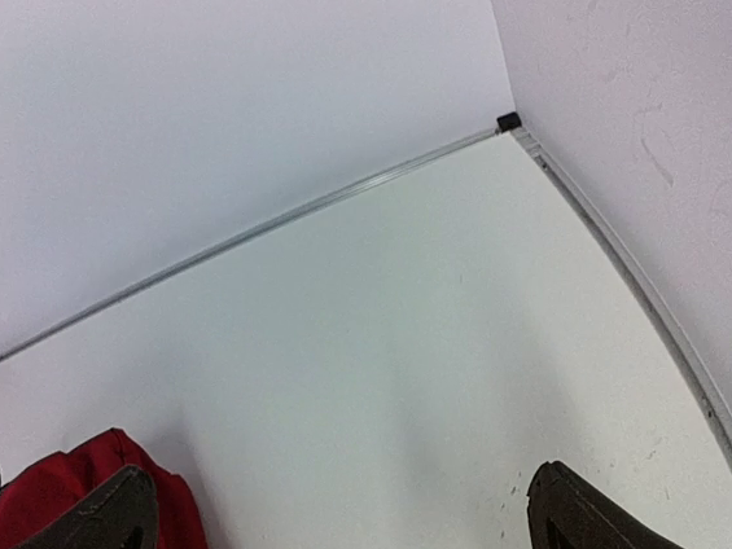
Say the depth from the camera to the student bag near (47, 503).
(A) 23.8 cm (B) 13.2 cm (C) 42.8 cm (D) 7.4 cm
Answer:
A
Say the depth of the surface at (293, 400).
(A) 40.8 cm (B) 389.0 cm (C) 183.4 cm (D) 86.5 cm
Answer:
A
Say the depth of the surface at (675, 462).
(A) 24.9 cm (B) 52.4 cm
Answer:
A
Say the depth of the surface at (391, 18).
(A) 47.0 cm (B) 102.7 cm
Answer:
A
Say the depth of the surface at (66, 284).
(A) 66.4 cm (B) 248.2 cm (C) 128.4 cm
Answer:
A
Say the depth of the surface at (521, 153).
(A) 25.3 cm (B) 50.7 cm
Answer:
B
